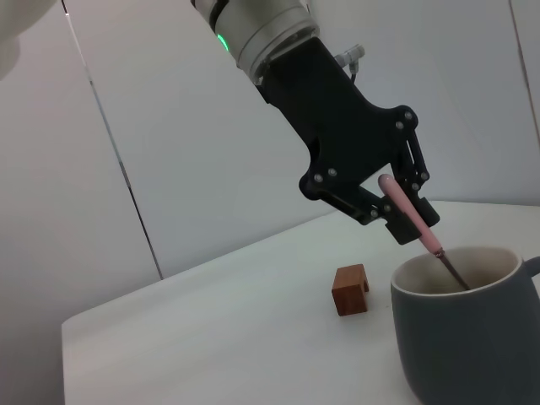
What is the distance between the camera and the spot at (387,89)? -> 83.9 cm
In this picture, how far from the camera is the spot at (168,132)? -> 87.7 cm
I want to know how far the spot at (309,359) is from the camera. -> 44.1 cm
